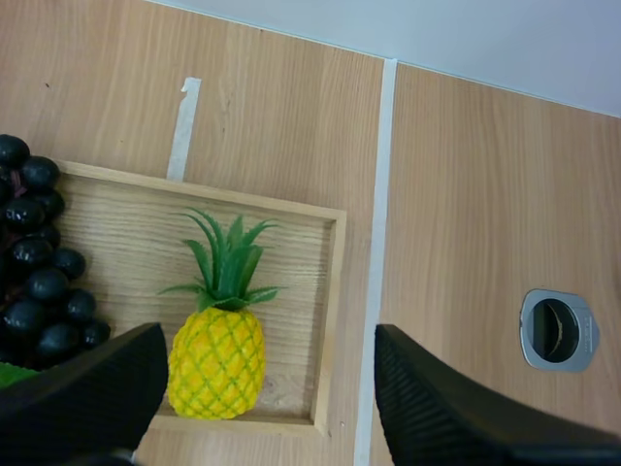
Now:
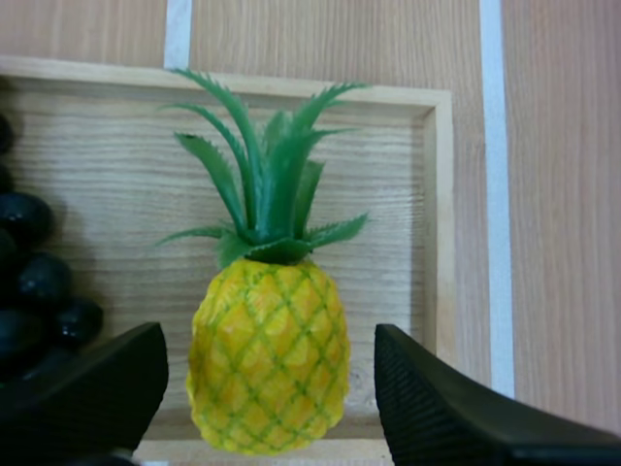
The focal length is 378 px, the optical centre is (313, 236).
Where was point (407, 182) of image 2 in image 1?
[316, 262]
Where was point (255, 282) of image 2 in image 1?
[214, 320]
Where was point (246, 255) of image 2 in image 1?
[212, 306]
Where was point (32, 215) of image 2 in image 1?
[75, 263]
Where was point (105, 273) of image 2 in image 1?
[113, 303]
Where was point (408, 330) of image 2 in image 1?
[306, 357]
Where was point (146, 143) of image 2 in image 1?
[151, 221]
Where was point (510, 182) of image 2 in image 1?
[384, 266]
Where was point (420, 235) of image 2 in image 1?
[321, 296]
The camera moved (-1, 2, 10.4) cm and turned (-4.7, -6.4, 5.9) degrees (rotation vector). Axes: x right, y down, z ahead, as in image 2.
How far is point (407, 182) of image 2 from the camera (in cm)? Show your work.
In image 1: (316, 262)
Lens distortion: small
Corrected for the turn = (316, 262) rotated by (4.7, 6.4, -5.9) degrees = (359, 228)
Parallax in x = 359 - 407 = -48 px
Pixels from centre = 359 - 313 = 46 px
Depth = (focal length · move right - pixels from centre · move ahead) / parallax = (378 · (-1) - 46 · 10.4) / (-48) = (-378 - 478.4) / (-48) = -856.4 / (-48) = 17.8 cm
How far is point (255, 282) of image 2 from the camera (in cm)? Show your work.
In image 1: (214, 320)
Lens distortion: small
Corrected for the turn = (214, 320) rotated by (4.7, 6.4, -5.9) degrees = (266, 294)
Parallax in y = 294 - 282 = 12 px
Pixels from centre = 294 - 236 = 58 px
Depth = (focal length · move down - pixels from centre · move ahead) / parallax = (378 · 2 - 58 · 10.4) / 12 = (756 - 603.2) / 12 = 152.8 / 12 = 12.7 cm
